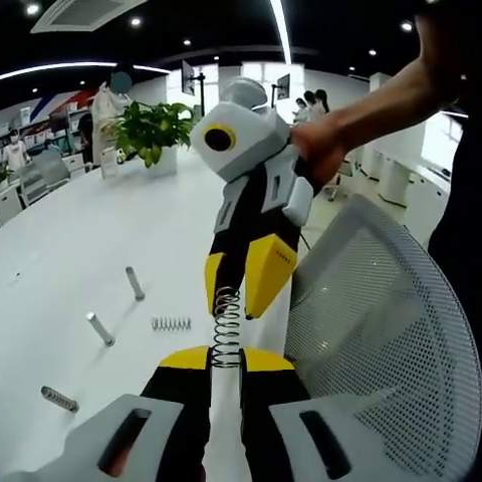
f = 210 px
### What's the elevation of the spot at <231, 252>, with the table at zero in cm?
It's 14.4 centimetres up.

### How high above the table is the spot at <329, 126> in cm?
It's 23.4 centimetres up.

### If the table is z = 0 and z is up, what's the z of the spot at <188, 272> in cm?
It's 0.0 centimetres up.

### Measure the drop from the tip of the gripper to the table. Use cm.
The tips are 12.2 centimetres up.

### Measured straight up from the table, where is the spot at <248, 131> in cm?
It's 22.4 centimetres up.

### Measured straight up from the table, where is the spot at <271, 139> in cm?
It's 21.8 centimetres up.

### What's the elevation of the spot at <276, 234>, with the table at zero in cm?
Its height is 17.2 centimetres.

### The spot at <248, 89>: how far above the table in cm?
It's 26.2 centimetres up.

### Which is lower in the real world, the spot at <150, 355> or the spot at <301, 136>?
It's the spot at <150, 355>.

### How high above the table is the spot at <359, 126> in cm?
It's 24.2 centimetres up.

